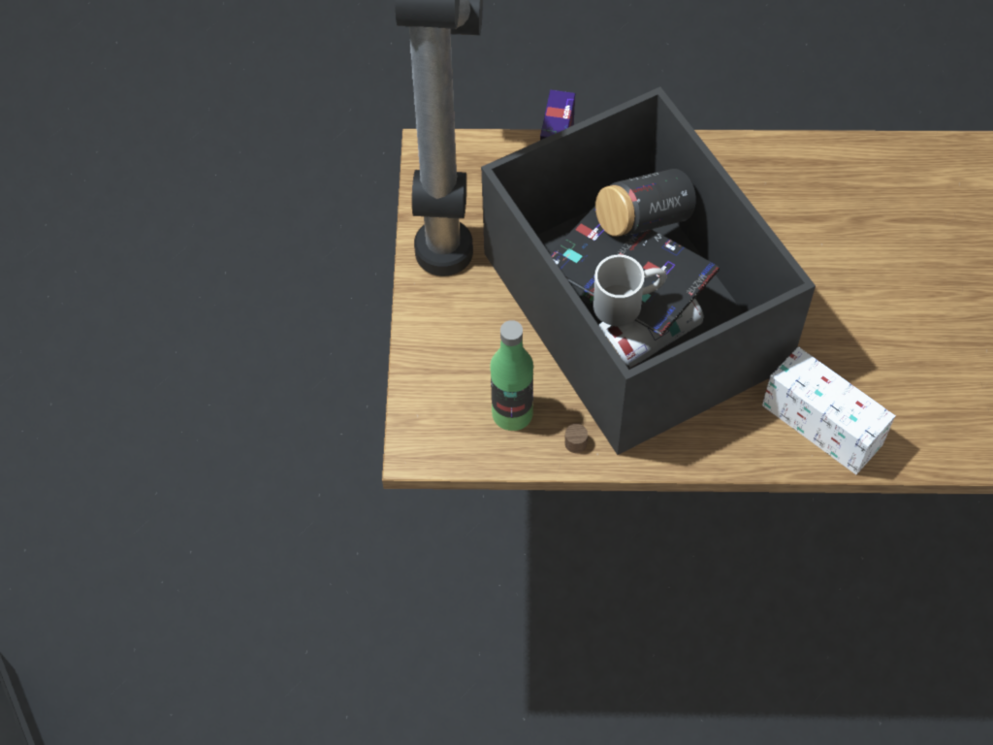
The box near x=827, y=410 and the mug near x=622, y=289 sit about 0.33 m from each other.
The depth at the box near x=827, y=410 is 2.17 m.
The direct distance between the surface at x=929, y=530 and the book near x=650, y=254 works out to 1.15 m.
Of the pair the book near x=650, y=254 and the surface at x=378, y=204, the one farther out is the surface at x=378, y=204.
The depth of the mug near x=622, y=289 is 2.21 m.
The distance between the lens and the cylinder near x=576, y=438 is 2.22 m.
